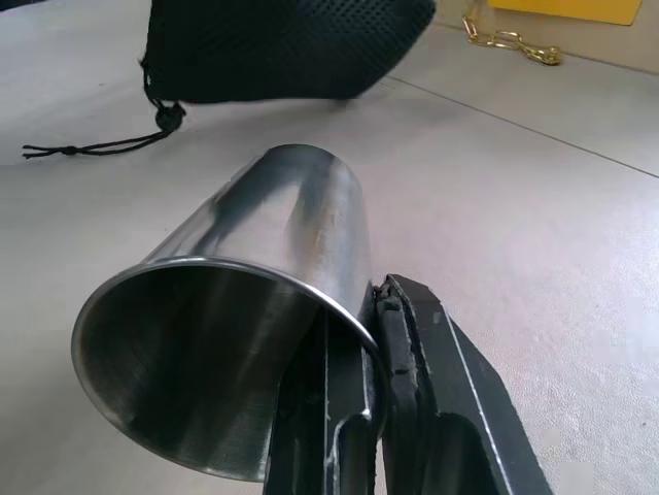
Of the point at (210,37) and the point at (455,306), the more distant from the viewpoint is the point at (210,37).
The camera is separated from the point at (591,66) by 29 centimeters.
Looking at the point at (444,374) and the point at (325,157), what sits nearer the lens is the point at (444,374).
The segment joining the point at (591,66) and the point at (444,374) has a length of 32 centimeters.
